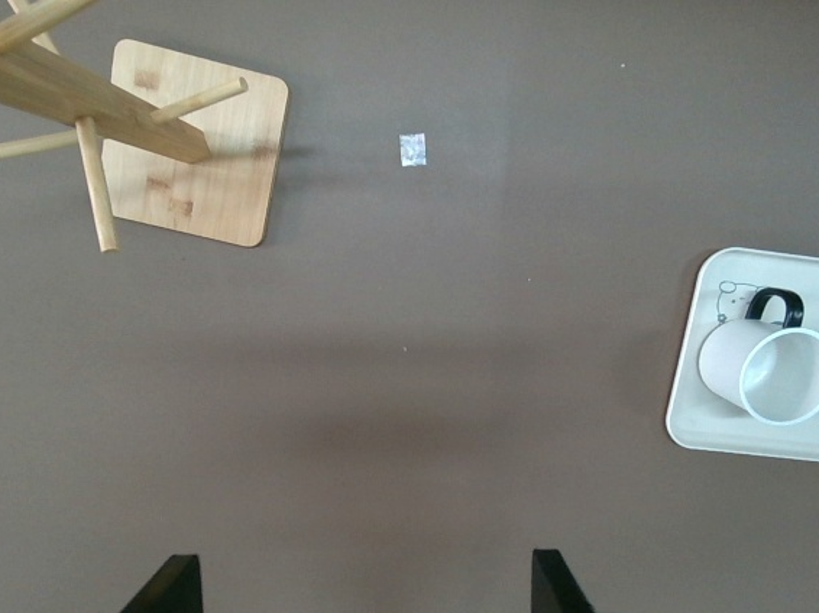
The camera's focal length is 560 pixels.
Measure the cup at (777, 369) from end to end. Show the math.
Real size ~ 11.1 cm
Opposite edges: (735, 321), (815, 412)
Apparent size = sqrt((815 - 735)**2 + (412 - 321)**2) = 121 px
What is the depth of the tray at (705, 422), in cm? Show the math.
Real size ~ 22.0 cm
Opposite edges: (763, 454), (783, 254)
Apparent size = sqrt((783 - 763)**2 + (454 - 254)**2) = 201 px
Distance = focal length * real size / apparent size = 560 * 22.0 / 201 = 61.3 cm
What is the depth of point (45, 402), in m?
0.58
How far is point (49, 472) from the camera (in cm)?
59.8
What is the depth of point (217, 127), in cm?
52.0
